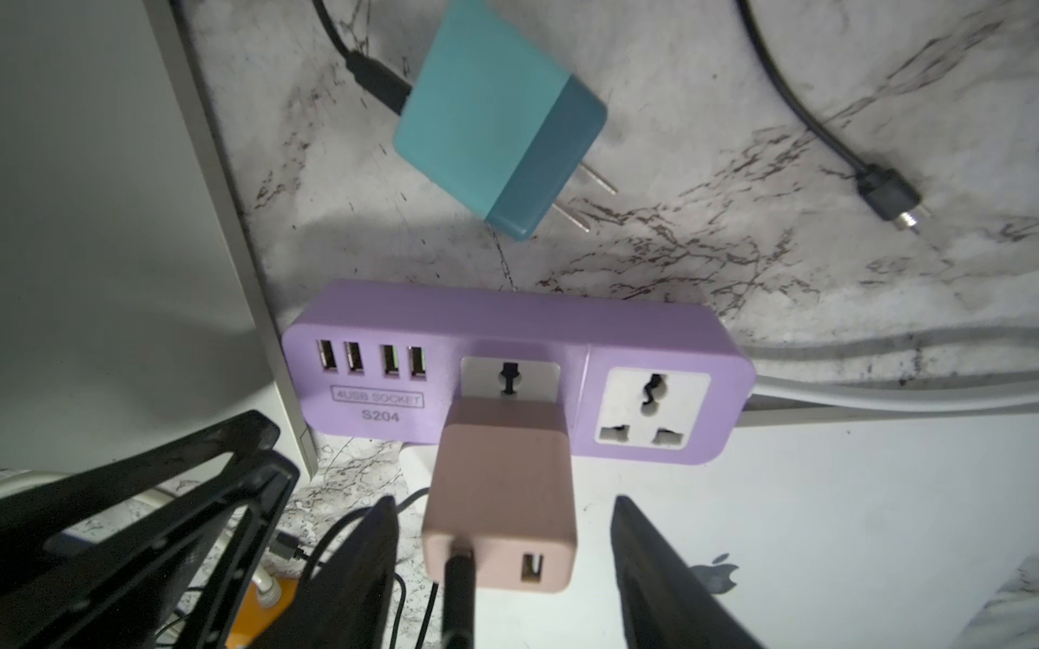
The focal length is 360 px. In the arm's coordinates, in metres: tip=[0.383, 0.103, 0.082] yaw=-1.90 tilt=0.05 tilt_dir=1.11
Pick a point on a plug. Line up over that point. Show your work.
Plug: pixel (499, 508)
Where the gripper would land: (509, 523)
Gap right in the image ≈ -0.002 m
Gap up in the image ≈ 0.003 m
Image right, in the arm's axes = (cos(yaw), sin(yaw)) = (cos(-1.90), sin(-1.90)) = (-0.323, -0.946)
Image up, in the arm's axes = (-sin(yaw), cos(yaw)) = (0.946, -0.323)
Move = gap right × image right + gap up × image up = -0.002 × (-0.323, -0.946) + 0.003 × (0.946, -0.323) = (0.003, 0.001) m
Goal = tip + move = (0.383, 0.103) + (0.003, 0.001) = (0.386, 0.104) m
Length of the move = √(0.003² + 0.001²) = 0.003 m
Lined up before the move (within 0.02 m)? 0.003 < 0.02, so yes
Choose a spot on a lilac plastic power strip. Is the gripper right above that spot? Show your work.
Lilac plastic power strip: pixel (590, 334)
Where the gripper would land: (509, 523)
Gap right in the image ≈ 0.023 m
Gap up in the image ≈ 0.030 m
Image right, in the arm's axes = (cos(yaw), sin(yaw)) = (cos(-1.90), sin(-1.90)) = (-0.323, -0.946)
Image up, in the arm's axes = (-sin(yaw), cos(yaw)) = (0.946, -0.323)
Move = gap right × image right + gap up × image up = 0.023 × (-0.323, -0.946) + 0.030 × (0.946, -0.323) = (0.021, -0.031) m
Goal = tip + move = (0.383, 0.103) + (0.021, -0.031) = (0.404, 0.072) m
Length of the move = √(0.021² + (-0.031)²) = 0.037 m
Lined up (within 0.02 m)? 0.037 ≥ 0.02, so no
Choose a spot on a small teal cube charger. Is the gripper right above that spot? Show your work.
Small teal cube charger: pixel (499, 127)
Where the gripper would land: (509, 523)
Gap right in the image ≈ -0.005 m
Gap up in the image ≈ 0.087 m
Image right, in the arm's axes = (cos(yaw), sin(yaw)) = (cos(-1.90), sin(-1.90)) = (-0.323, -0.946)
Image up, in the arm's axes = (-sin(yaw), cos(yaw)) = (0.946, -0.323)
Move = gap right × image right + gap up × image up = -0.005 × (-0.323, -0.946) + 0.087 × (0.946, -0.323) = (0.084, -0.023) m
Goal = tip + move = (0.383, 0.103) + (0.084, -0.023) = (0.467, 0.080) m
Length of the move = √(0.084² + (-0.023)²) = 0.087 m
Lined up (within 0.02 m)? 0.087 ≥ 0.02, so no
